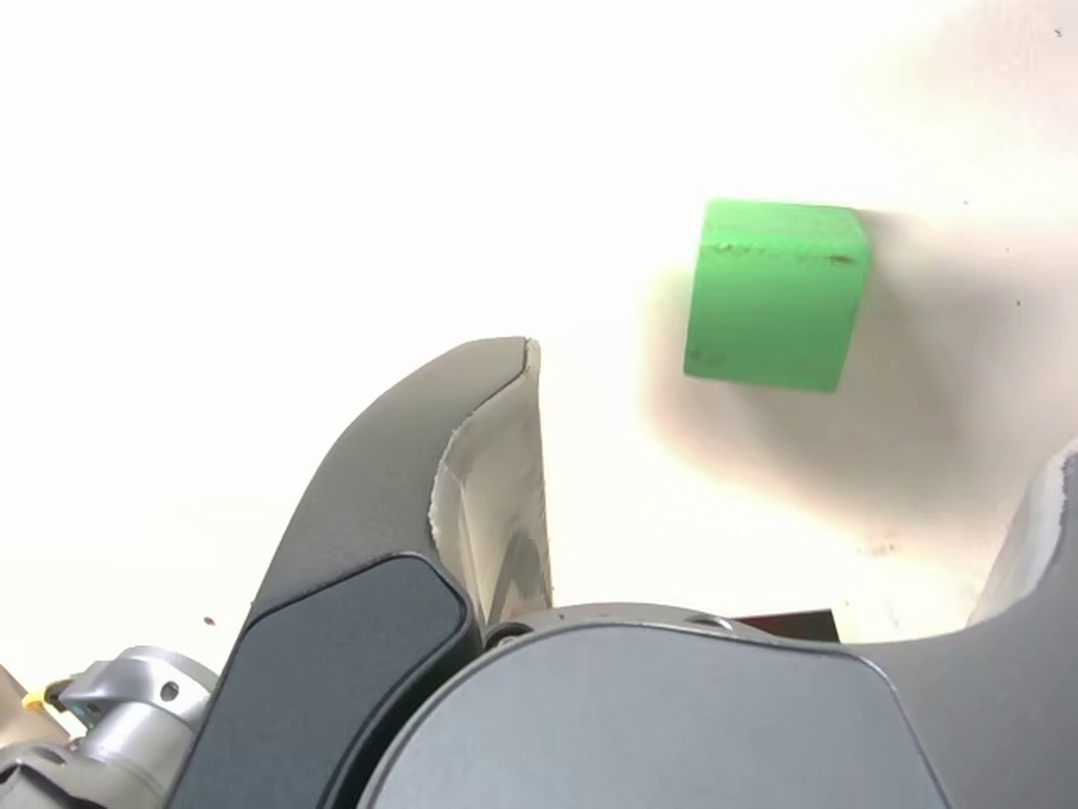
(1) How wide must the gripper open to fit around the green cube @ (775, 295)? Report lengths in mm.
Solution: 39 mm
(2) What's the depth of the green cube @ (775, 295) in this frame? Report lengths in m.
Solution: 0.162 m
